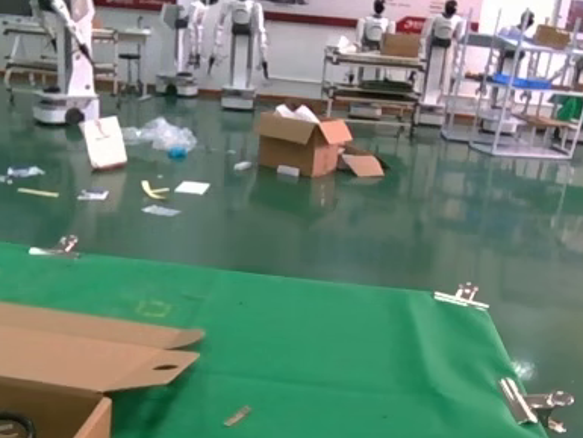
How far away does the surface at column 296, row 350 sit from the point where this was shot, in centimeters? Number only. 65
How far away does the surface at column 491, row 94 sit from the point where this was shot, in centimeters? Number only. 603
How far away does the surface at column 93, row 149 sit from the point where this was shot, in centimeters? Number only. 404
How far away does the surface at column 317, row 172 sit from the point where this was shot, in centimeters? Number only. 441
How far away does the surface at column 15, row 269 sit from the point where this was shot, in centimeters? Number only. 79
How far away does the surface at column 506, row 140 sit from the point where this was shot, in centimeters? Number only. 584
